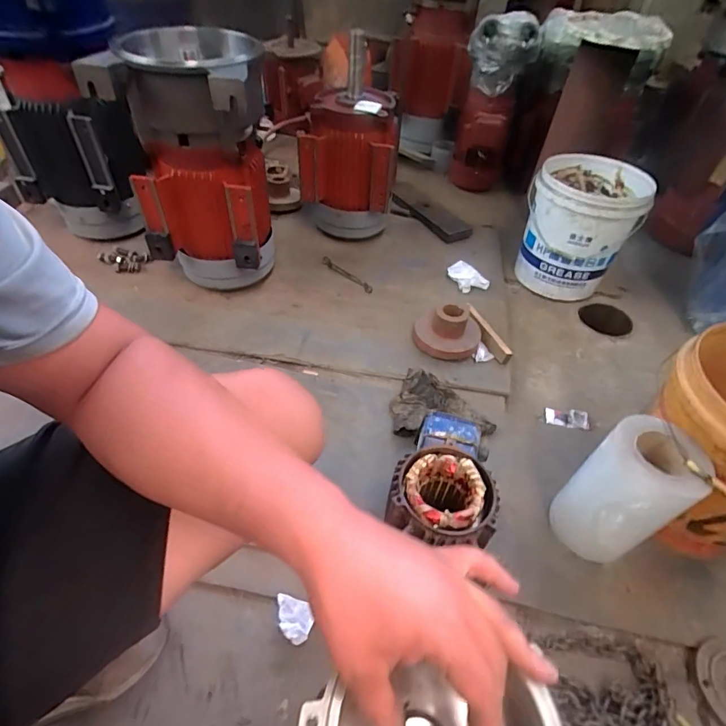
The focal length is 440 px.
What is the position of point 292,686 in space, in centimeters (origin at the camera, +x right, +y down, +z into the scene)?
(-10.1, 46.8, 63.8)

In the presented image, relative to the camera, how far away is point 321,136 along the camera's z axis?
4.156 feet

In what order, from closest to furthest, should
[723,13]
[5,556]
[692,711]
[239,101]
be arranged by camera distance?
[5,556] < [692,711] < [239,101] < [723,13]

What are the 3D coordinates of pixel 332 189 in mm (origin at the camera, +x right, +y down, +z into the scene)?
(-92, -529, 1346)

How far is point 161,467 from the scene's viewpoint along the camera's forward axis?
1.104 feet

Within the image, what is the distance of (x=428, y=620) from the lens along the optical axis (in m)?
0.251

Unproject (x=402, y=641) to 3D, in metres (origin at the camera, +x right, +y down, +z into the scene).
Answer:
(0.023, 0.160, 0.254)

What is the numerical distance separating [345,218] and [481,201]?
1.753 ft

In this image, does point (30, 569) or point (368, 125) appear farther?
point (368, 125)

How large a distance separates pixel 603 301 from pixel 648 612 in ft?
2.762

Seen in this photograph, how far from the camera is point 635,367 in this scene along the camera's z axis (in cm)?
112.5

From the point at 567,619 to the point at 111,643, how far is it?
0.664m

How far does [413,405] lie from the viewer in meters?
0.943

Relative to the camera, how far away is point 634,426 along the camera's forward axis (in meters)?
0.667

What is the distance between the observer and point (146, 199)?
40.75 inches

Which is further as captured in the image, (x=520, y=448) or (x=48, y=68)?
(x=48, y=68)

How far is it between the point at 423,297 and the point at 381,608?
3.338 feet

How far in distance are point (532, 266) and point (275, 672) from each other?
1129 millimetres

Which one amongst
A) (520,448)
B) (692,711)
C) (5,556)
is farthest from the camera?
(520,448)

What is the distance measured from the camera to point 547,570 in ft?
2.474

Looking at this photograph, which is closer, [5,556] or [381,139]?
[5,556]

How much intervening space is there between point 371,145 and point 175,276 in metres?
0.660

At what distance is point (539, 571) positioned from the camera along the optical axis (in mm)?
750
